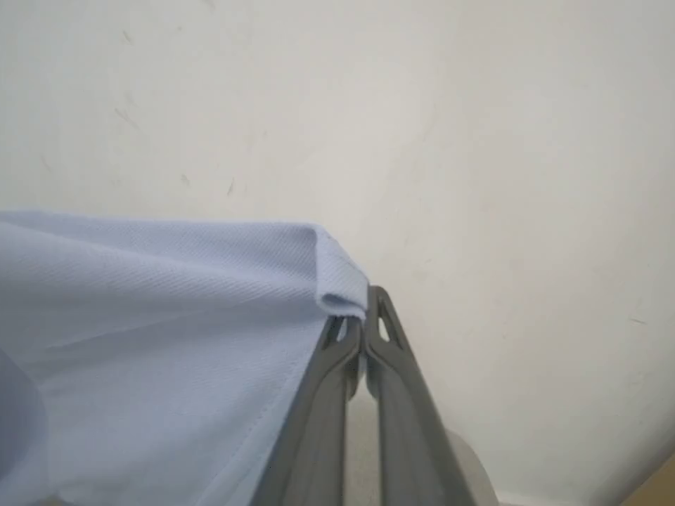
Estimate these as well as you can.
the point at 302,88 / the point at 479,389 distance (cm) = 57
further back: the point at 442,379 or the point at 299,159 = point at 442,379
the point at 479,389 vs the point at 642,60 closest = point at 642,60
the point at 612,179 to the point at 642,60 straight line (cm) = 15
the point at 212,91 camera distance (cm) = 44
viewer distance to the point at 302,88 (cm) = 43
